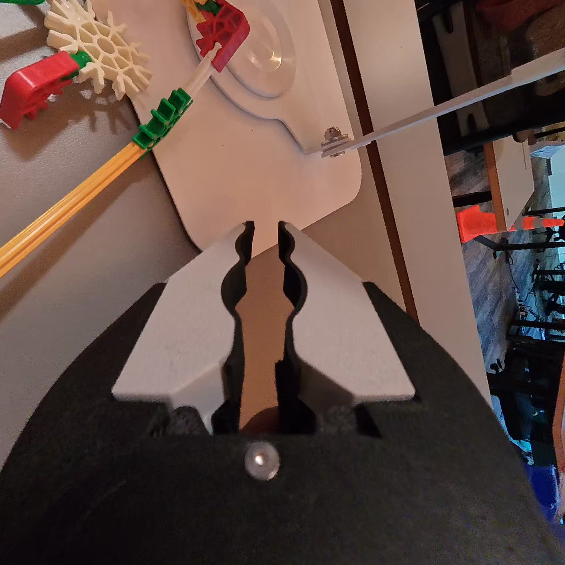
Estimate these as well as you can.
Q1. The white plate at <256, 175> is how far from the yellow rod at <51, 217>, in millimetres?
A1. Between the yellow rod at <51, 217> and the white plate at <256, 175>, the distance is 108 millimeters.

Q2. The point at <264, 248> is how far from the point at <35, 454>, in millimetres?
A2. Between the point at <35, 454> and the point at <264, 248>, the distance is 138 millimeters.

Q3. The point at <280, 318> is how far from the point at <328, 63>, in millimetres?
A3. Between the point at <328, 63> and the point at <280, 318>, the distance is 193 millimeters.

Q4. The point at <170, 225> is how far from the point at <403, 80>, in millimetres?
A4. Between the point at <403, 80> and the point at <170, 225>, the distance is 305 millimeters.

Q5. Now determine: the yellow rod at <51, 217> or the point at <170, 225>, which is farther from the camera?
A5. Of the yellow rod at <51, 217> and the point at <170, 225>, the more distant from the viewpoint is the point at <170, 225>.

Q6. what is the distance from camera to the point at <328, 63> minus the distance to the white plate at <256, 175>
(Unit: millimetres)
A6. Depth-wise, the point at <328, 63> exceeds the white plate at <256, 175> by 42 millimeters.

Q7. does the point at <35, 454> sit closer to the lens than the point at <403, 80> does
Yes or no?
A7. Yes.

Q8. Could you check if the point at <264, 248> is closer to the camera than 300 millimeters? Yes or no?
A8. Yes.

